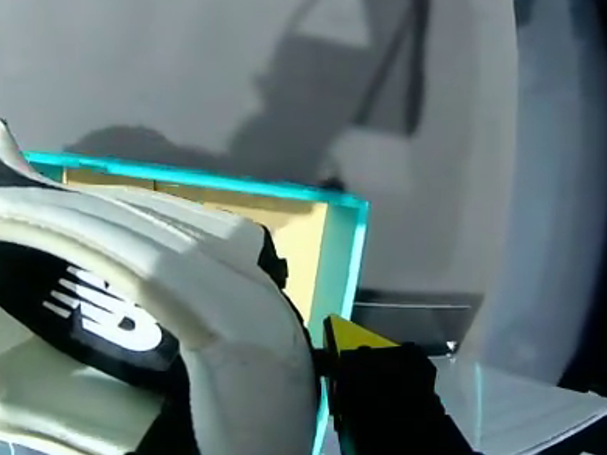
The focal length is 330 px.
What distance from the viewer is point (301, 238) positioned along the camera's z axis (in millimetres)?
395

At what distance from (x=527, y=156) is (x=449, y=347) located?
32.4cm

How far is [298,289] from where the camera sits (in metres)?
0.41

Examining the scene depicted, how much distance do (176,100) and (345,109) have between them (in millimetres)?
209

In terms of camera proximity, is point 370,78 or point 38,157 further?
point 370,78

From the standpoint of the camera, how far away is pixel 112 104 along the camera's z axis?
13.72 inches

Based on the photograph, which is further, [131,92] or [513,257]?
[513,257]

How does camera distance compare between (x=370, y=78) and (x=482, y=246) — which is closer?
(x=370, y=78)

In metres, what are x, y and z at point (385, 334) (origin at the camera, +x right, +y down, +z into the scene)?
(0.114, 0.153, 0.439)

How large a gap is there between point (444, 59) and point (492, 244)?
0.916ft

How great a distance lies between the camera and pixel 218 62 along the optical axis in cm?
35.5

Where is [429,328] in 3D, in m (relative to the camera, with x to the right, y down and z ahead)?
(0.183, 0.152, 0.445)

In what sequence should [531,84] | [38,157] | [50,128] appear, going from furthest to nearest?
[531,84]
[50,128]
[38,157]

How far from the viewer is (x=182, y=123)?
0.36m

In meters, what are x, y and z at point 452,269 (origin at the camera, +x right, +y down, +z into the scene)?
(0.211, 0.063, 0.432)

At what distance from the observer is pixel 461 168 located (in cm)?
40.8

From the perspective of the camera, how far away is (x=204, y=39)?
0.35 meters

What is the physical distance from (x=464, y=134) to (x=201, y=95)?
13.84 inches

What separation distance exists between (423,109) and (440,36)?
0.386 feet

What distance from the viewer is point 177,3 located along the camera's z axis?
333 mm

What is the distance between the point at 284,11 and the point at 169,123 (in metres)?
0.20

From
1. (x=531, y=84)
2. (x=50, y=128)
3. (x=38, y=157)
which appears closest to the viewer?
(x=38, y=157)

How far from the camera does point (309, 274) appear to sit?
404 mm
